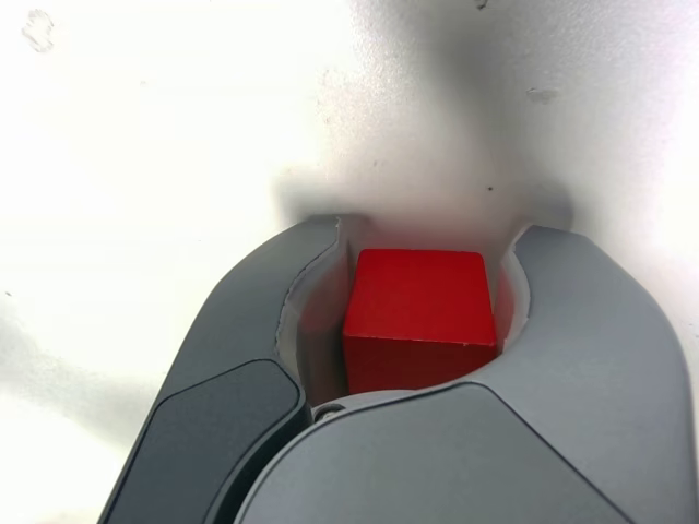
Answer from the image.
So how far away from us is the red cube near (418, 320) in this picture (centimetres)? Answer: approximately 11.2 cm
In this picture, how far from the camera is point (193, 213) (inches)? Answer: approximately 5.8 in
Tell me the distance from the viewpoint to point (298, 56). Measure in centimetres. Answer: approximately 10.9 cm
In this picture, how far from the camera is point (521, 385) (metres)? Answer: approximately 0.061 m
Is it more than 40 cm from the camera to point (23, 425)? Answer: no
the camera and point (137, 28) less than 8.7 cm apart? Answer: no
